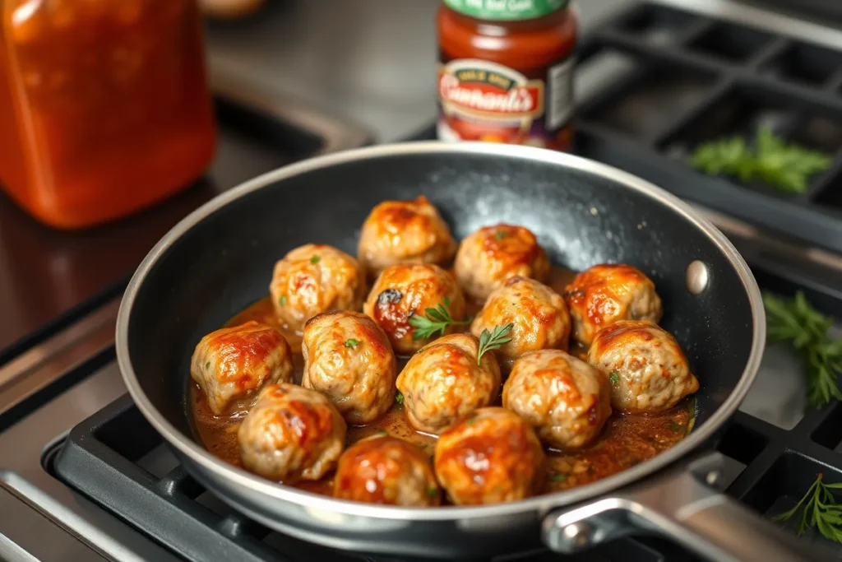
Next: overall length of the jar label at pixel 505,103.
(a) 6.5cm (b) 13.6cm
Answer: a
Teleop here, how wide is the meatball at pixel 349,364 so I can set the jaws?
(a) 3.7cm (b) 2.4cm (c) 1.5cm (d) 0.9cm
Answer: a
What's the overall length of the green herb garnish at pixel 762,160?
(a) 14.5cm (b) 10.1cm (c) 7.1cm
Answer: c
